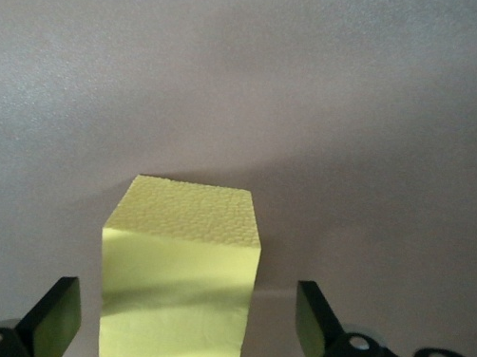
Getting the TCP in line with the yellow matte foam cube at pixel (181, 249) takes 0.0 inches left and 1.2 inches up.
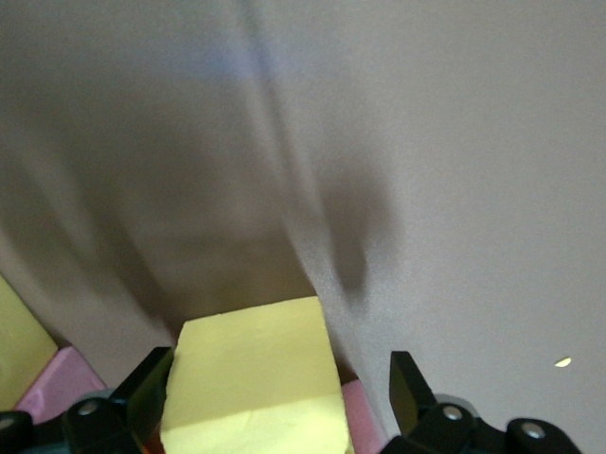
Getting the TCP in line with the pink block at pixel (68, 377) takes 3.7 inches left and 0.0 inches down.
